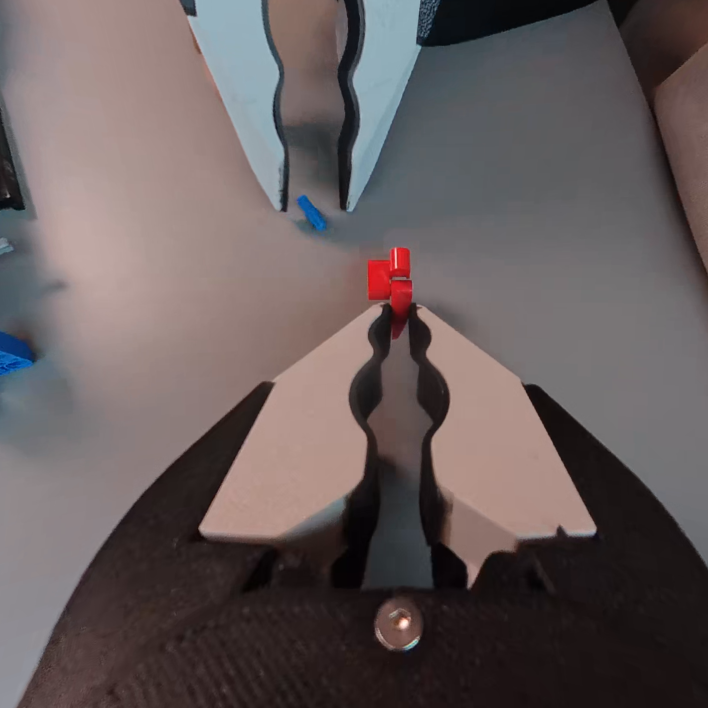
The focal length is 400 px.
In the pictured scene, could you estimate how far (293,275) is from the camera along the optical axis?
171 mm

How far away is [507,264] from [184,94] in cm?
16.6

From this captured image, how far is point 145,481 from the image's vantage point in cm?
14.9

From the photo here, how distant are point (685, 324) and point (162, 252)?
23.1 cm

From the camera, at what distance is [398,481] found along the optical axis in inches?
5.91

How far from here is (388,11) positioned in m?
0.13

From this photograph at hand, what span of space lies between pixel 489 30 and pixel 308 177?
13.7 centimetres

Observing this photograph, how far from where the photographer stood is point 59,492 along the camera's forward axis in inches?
5.81

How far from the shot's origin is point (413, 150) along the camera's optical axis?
190 millimetres

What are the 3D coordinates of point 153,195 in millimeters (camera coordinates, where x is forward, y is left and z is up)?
(179, 81, 67)

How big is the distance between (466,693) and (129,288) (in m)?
0.17

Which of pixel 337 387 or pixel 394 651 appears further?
pixel 337 387

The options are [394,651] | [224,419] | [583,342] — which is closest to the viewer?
[394,651]

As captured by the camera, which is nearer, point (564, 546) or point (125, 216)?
point (564, 546)

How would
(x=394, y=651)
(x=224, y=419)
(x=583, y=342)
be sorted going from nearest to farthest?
(x=394, y=651) → (x=224, y=419) → (x=583, y=342)

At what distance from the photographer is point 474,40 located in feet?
0.69

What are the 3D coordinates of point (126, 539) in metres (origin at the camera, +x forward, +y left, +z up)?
(0.068, 0.034, -0.029)

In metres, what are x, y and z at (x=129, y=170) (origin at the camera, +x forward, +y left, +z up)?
(0.182, 0.092, 0.078)

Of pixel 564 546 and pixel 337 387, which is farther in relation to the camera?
pixel 337 387

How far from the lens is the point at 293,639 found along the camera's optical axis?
0.05 meters

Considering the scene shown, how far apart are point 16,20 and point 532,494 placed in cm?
28.5

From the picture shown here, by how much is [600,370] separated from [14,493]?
220mm

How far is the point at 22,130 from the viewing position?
0.18m
